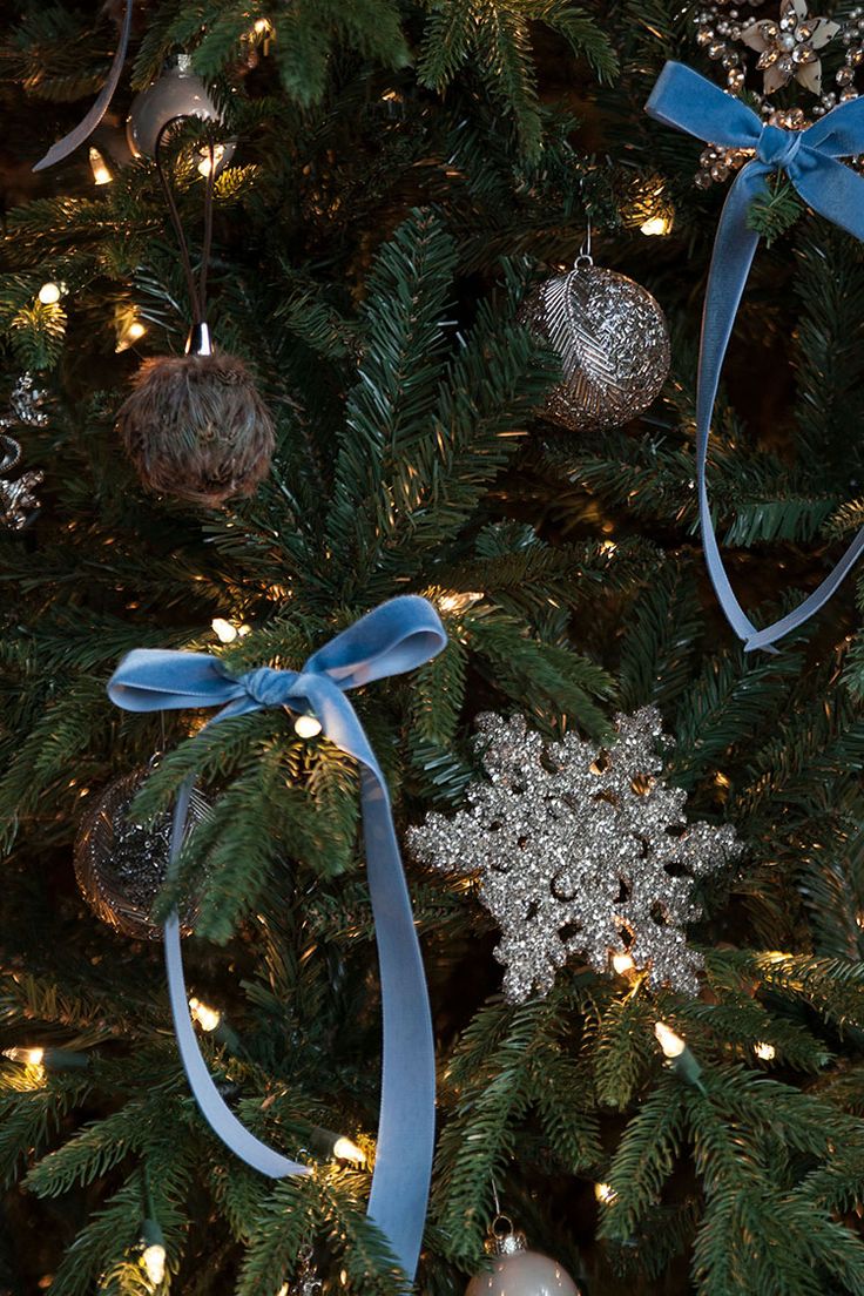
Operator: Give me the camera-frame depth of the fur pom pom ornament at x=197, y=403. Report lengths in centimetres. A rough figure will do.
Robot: Approximately 90 centimetres.
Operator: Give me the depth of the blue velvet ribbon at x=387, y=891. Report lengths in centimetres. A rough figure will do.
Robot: Approximately 95 centimetres.
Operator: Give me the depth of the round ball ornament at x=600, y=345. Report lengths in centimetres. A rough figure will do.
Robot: Approximately 103 centimetres.
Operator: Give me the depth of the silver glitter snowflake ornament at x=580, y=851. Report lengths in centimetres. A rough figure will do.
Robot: Approximately 104 centimetres.
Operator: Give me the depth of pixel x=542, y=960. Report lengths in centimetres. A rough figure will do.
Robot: Approximately 103 centimetres.
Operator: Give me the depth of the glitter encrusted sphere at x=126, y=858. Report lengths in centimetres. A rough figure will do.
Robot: Approximately 105 centimetres.
